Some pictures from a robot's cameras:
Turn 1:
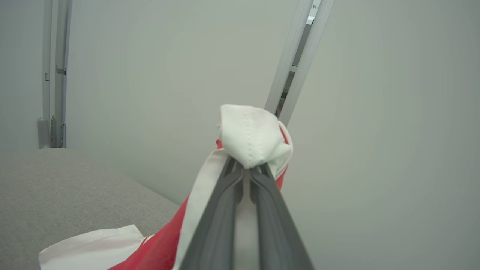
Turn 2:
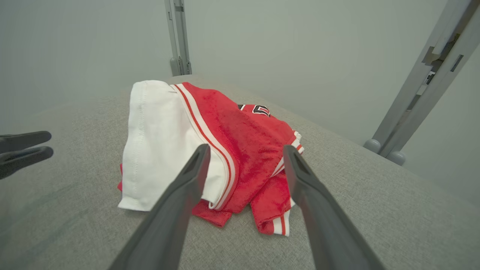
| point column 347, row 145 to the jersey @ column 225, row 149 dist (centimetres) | 22.7 |
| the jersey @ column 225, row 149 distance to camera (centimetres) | 19.8 |
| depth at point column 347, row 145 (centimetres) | 31.2 |
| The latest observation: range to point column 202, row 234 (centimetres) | 17.4 |
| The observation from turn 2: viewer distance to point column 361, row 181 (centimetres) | 23.5 |
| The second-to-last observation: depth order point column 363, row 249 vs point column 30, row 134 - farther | point column 30, row 134 |
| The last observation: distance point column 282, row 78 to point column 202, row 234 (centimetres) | 61.0 |
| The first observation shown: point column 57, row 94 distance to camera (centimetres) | 87.9 |
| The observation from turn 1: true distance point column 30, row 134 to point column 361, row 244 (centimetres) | 140.5 |
